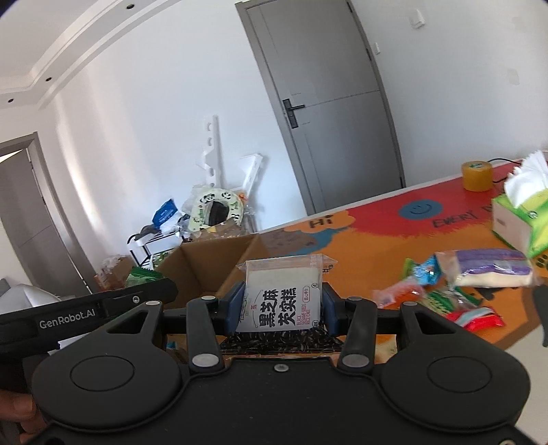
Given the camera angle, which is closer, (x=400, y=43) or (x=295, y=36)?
(x=400, y=43)

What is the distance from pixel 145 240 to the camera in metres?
2.061

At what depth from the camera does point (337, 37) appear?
1.552m

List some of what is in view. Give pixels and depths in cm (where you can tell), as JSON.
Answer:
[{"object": "white black-sesame rice cake packet", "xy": [284, 298], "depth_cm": 12.1}, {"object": "colourful mat", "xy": [377, 219], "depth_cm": 49.7}, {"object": "green tissue box", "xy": [521, 223]}, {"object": "yellow tape roll", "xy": [476, 175], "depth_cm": 43.1}, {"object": "purple-and-white packet", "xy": [490, 267], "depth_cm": 21.5}]

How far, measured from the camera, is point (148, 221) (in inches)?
85.52

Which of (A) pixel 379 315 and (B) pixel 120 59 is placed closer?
(A) pixel 379 315

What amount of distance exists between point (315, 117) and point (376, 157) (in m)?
0.585

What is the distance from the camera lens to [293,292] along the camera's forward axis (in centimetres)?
12.3

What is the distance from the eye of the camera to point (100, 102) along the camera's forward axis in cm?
172.9

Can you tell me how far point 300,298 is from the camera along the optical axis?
12.0cm

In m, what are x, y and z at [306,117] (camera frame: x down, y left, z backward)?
(-0.816, -0.189, -1.818)

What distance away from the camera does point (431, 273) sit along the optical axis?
0.882ft

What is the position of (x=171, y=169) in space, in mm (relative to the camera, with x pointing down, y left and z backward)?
(-469, 926, -1983)

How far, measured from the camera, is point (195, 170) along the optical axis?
78.04 inches

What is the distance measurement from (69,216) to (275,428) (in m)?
3.029

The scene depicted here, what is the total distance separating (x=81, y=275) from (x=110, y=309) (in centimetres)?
305.6

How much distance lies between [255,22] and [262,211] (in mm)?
1573

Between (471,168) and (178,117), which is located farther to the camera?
(178,117)
